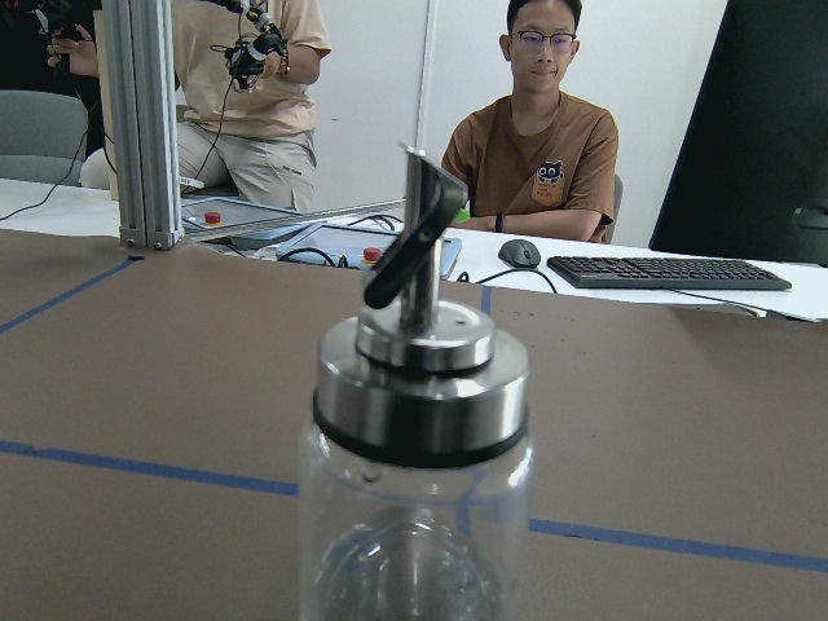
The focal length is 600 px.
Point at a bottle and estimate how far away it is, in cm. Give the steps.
Position in the image: (415, 452)
Opposite edges: (317, 384), (524, 384)
Size in pixels = 524 − 317 = 207 px
Real size ≈ 4.7 cm
Distance = focal length × real size / size in pixels = 600 × 4.7 / 207 = 13.6 cm
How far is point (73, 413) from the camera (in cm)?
39.2
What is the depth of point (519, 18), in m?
1.489
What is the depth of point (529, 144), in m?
1.573
